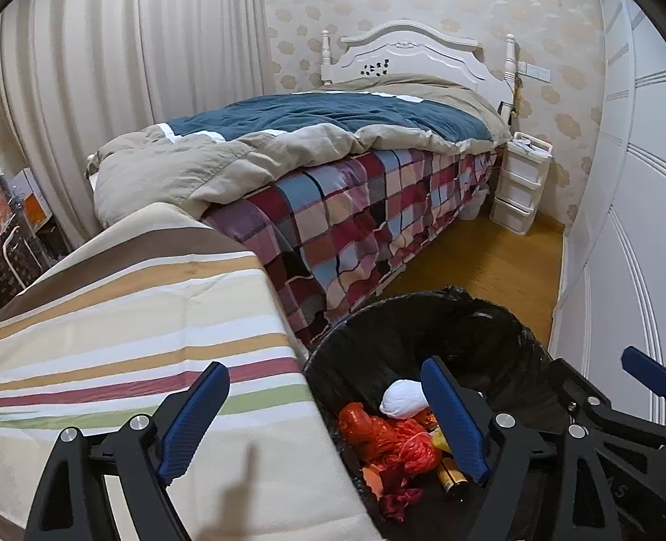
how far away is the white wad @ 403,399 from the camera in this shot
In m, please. 0.272
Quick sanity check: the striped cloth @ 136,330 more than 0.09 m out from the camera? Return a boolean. True
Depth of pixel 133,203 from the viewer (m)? 0.316
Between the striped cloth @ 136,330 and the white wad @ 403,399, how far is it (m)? 0.264
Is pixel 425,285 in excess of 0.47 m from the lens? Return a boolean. True
